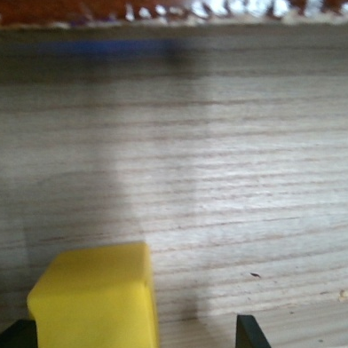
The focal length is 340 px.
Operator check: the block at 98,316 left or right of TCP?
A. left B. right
A. left
